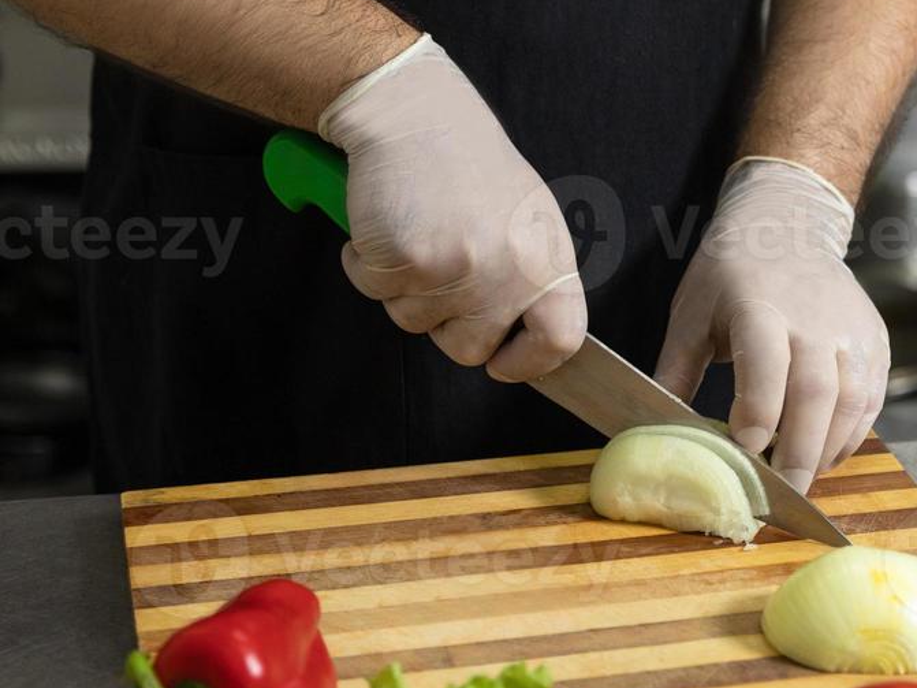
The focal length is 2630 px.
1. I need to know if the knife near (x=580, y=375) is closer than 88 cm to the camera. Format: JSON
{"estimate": false}
